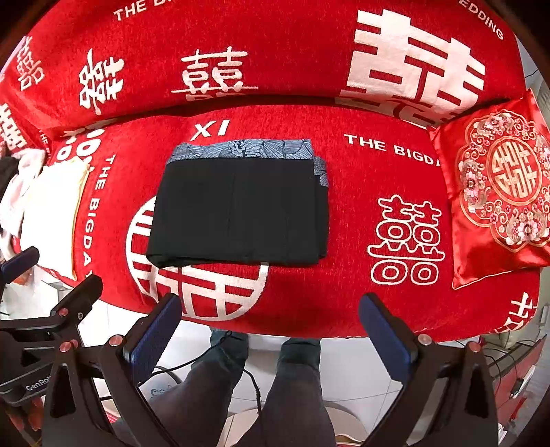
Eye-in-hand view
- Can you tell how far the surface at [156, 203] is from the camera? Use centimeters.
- Somewhere near 31.9 cm.
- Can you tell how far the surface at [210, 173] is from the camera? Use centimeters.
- Somewhere near 31.2 cm.
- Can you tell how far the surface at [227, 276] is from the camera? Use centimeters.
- Somewhere near 35.0 cm.
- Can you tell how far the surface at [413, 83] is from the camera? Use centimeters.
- Somewhere near 29.2 cm.
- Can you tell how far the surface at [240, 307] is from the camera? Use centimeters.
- Somewhere near 35.4 cm.
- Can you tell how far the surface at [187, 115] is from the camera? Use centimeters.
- Somewhere near 45.5 cm.
